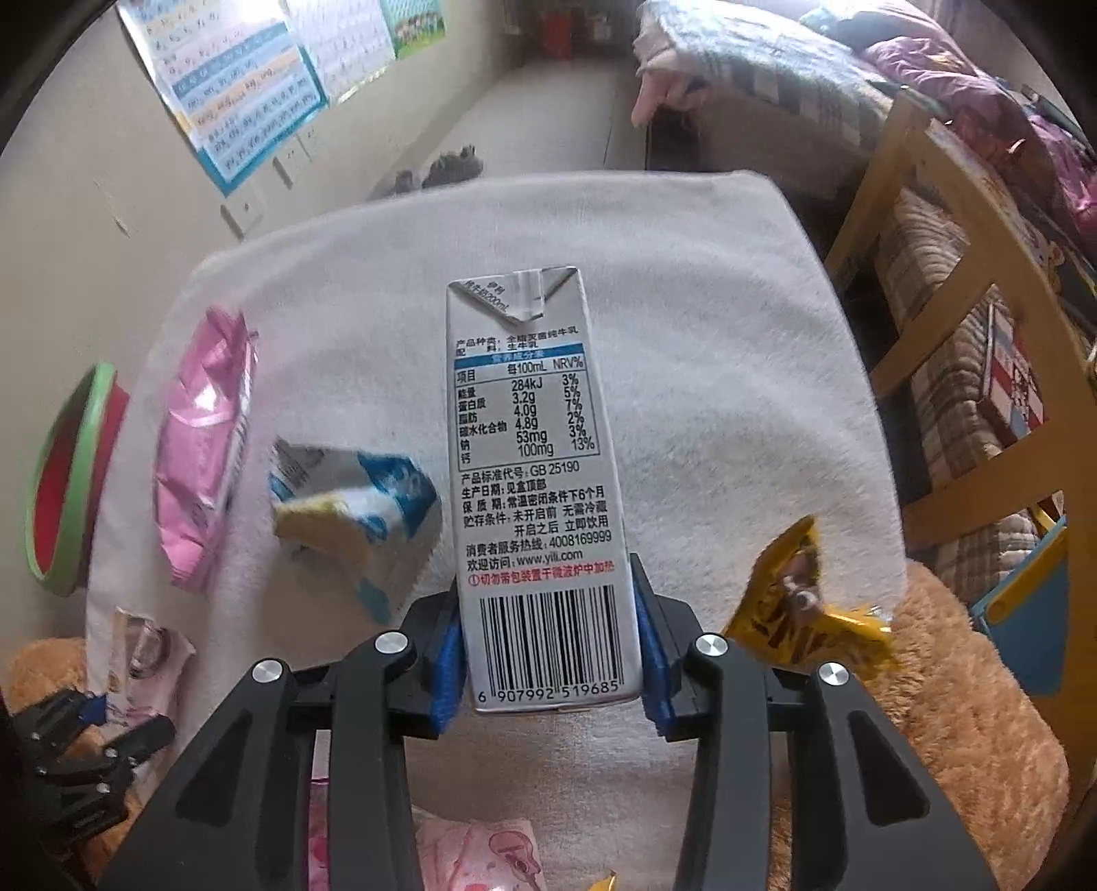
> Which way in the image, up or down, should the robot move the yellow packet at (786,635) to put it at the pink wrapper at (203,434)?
up
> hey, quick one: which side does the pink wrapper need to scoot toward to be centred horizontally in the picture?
right
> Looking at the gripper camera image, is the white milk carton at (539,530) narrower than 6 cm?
Yes
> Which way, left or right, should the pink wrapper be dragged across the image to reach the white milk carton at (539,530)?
right
